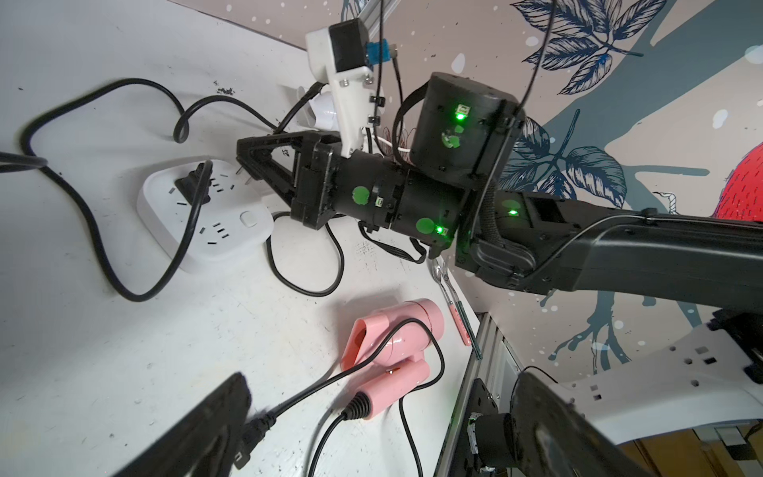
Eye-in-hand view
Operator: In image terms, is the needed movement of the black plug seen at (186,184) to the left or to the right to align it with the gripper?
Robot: right
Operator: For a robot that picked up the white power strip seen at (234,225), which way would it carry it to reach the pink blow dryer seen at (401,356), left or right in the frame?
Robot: right
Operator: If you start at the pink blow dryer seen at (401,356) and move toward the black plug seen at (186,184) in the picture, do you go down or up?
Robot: up
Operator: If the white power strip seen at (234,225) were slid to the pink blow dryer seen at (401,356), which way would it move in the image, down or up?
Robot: down
